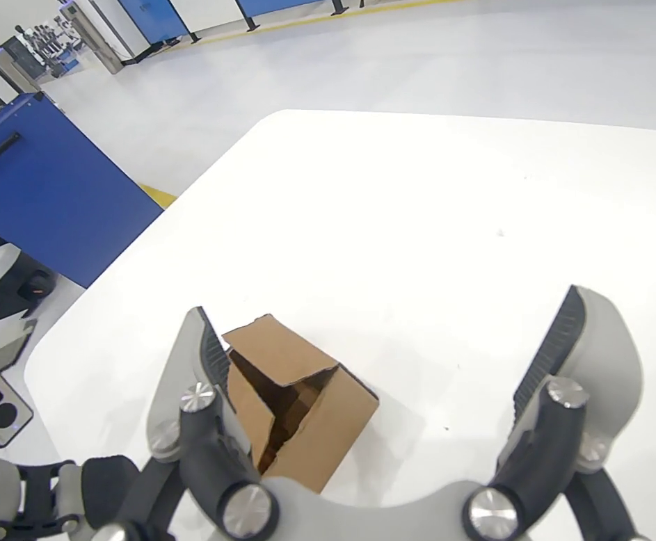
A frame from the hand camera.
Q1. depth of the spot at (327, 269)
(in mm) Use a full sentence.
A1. The image puts the spot at (327, 269) at a depth of 367 mm.

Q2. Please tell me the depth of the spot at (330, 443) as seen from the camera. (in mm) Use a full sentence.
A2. The z-distance from the camera to the spot at (330, 443) is 220 mm.

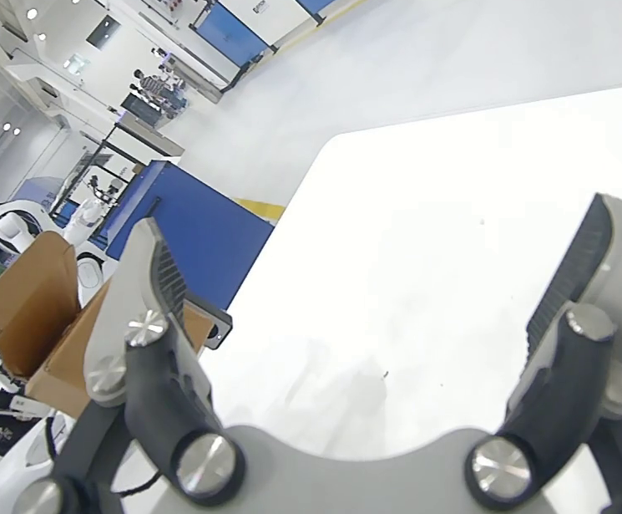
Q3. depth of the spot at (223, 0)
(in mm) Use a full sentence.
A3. The image puts the spot at (223, 0) at a depth of 4957 mm.

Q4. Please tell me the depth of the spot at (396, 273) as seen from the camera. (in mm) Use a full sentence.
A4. The z-distance from the camera to the spot at (396, 273) is 537 mm.

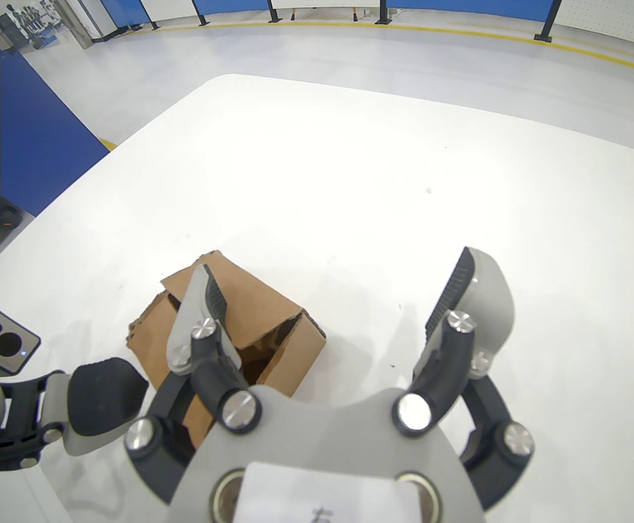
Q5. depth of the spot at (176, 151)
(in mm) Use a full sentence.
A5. The image puts the spot at (176, 151) at a depth of 371 mm.

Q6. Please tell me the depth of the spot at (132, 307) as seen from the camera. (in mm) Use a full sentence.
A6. The z-distance from the camera to the spot at (132, 307) is 234 mm.

